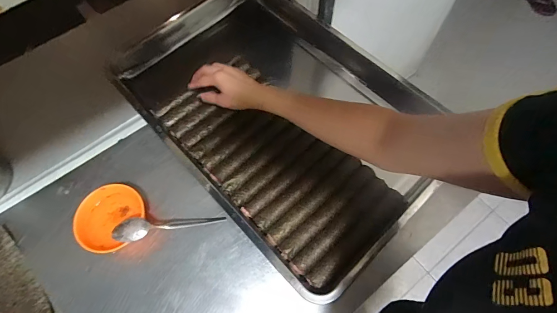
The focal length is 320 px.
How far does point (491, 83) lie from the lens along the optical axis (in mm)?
1783

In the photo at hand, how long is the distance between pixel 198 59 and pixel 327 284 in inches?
20.91

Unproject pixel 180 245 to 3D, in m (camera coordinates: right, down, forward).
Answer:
(-0.163, 0.148, 0.521)

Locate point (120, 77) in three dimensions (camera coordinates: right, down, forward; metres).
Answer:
(-0.315, -0.158, 0.628)

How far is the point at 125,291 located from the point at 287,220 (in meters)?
0.276

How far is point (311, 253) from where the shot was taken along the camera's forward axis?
1.572 ft

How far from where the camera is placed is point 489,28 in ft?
5.646

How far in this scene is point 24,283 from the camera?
0.497 metres

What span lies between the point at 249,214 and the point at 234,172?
0.079m

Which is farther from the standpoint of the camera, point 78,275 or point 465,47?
point 465,47

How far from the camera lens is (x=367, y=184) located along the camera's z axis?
51.6cm

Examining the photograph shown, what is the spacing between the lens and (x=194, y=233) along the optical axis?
52.6 centimetres

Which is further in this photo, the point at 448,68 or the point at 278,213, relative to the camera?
the point at 448,68

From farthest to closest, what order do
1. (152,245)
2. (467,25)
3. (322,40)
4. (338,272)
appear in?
(467,25), (322,40), (152,245), (338,272)

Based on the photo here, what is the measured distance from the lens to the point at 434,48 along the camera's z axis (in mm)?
1630

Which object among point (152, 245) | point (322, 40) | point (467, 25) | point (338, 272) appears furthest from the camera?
point (467, 25)

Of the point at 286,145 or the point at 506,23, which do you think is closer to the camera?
the point at 286,145

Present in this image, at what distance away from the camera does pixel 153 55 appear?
0.676 metres

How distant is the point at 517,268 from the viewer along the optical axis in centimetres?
20.0

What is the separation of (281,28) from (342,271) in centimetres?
50.7

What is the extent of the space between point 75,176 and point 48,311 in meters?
0.218

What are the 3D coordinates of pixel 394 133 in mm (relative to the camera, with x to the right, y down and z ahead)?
(139, -28, 378)

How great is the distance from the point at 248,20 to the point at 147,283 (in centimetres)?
56.6
